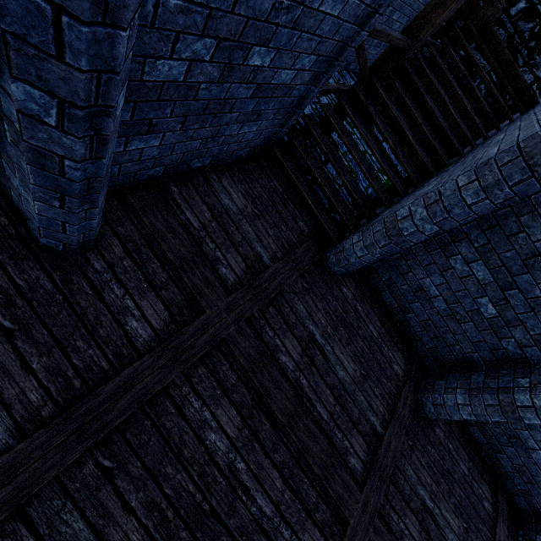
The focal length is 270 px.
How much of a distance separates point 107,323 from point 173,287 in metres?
0.71

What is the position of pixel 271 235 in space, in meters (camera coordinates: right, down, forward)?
(0.02, -0.54, 4.13)

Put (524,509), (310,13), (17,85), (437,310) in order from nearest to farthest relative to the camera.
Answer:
(17,85), (310,13), (437,310), (524,509)

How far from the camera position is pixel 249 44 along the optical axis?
7.42ft

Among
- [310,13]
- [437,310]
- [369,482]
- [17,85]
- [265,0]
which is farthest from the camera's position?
[437,310]

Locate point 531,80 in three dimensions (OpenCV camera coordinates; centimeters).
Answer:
(724, -527, 751)

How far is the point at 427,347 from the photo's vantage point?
5.00 m

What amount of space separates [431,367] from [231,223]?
458 cm

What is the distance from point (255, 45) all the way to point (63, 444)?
3560 millimetres

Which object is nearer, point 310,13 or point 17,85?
point 17,85

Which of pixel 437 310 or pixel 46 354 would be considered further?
pixel 437 310

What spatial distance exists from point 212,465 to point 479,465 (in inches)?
217

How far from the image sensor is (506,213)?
3.46 meters

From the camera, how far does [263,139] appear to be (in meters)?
4.14

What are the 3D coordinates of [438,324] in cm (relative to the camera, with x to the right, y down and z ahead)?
(290, 93, 467)

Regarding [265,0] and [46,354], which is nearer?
[265,0]

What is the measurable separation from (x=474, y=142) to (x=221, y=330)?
6007 mm

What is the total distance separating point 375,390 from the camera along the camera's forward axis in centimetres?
423

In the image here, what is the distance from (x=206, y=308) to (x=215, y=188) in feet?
5.70

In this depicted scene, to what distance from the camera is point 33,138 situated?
137cm

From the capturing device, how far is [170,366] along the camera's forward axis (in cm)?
266

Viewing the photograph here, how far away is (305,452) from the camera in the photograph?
3160 mm

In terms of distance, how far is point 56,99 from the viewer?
1.18m
